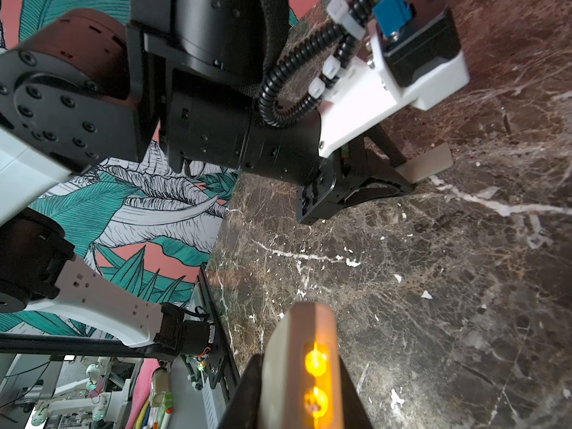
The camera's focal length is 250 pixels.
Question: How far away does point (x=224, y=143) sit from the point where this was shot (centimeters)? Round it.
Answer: 17 centimeters.

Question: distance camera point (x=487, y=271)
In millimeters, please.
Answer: Roughly 163 millimeters.

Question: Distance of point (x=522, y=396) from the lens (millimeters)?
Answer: About 132 millimeters from the camera.

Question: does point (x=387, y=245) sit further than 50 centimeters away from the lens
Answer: No.

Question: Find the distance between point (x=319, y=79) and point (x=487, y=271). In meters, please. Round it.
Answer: Looks like 0.16 meters.

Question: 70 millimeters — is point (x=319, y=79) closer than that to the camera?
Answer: No.

